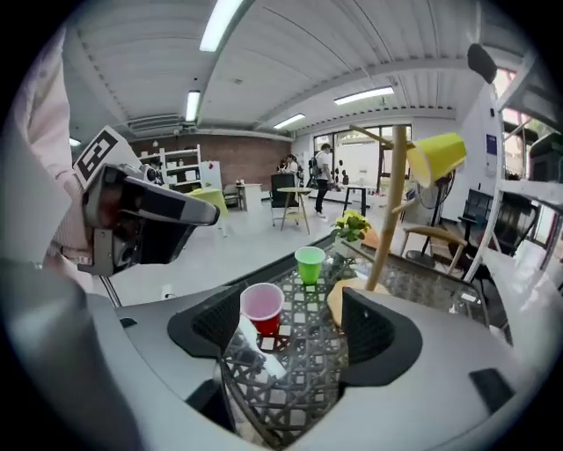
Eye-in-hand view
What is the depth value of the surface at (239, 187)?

About 146.7 in from the camera.

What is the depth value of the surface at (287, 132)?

About 191.1 in from the camera.

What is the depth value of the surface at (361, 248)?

About 18.8 in from the camera.

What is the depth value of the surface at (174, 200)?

About 4.1 in from the camera.

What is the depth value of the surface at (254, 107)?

About 110.3 in from the camera.

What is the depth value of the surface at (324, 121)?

About 149.7 in from the camera.

